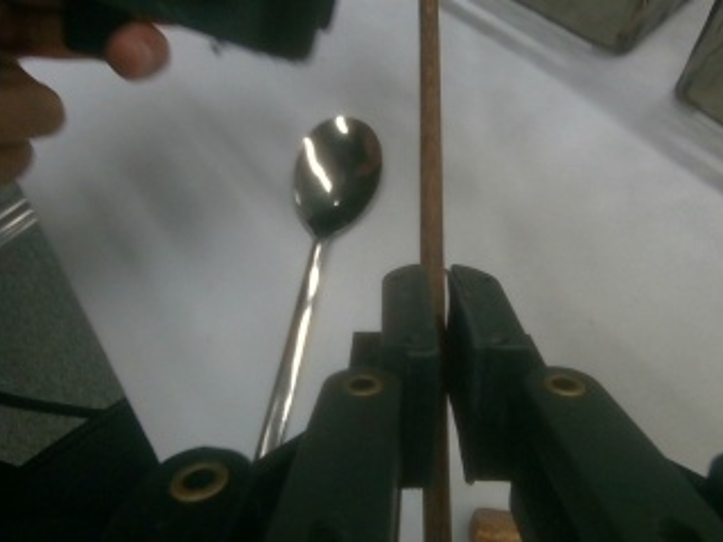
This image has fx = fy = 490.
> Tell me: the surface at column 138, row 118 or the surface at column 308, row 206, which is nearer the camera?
surface at column 308, row 206
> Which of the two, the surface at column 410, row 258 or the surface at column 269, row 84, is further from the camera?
surface at column 269, row 84
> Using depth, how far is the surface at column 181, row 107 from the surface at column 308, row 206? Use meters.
0.098
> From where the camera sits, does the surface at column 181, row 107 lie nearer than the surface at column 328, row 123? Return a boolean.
False
